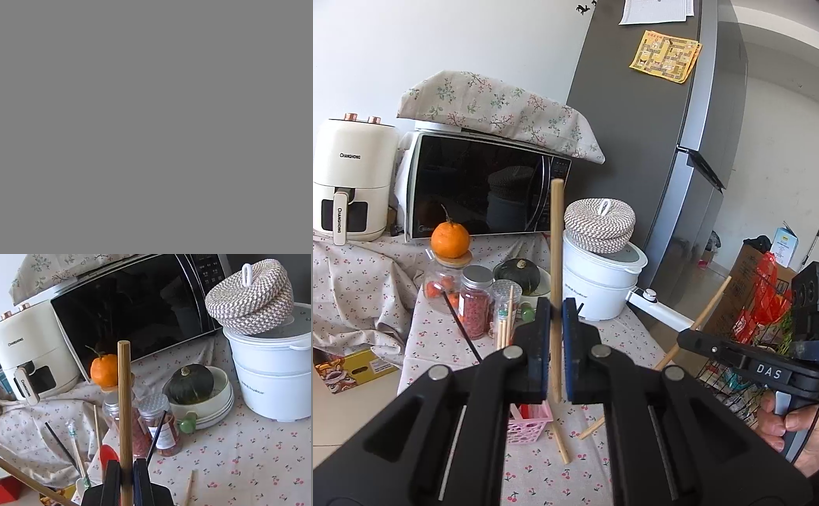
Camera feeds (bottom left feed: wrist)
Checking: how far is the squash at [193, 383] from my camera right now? 49.8 centimeters
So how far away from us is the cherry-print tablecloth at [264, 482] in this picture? 34.6 centimeters
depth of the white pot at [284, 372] 37.6 centimeters
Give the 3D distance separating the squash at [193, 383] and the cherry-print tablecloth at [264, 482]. 24.1 centimeters
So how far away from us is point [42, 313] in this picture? 64.0 centimeters
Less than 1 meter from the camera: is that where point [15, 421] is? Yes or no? yes
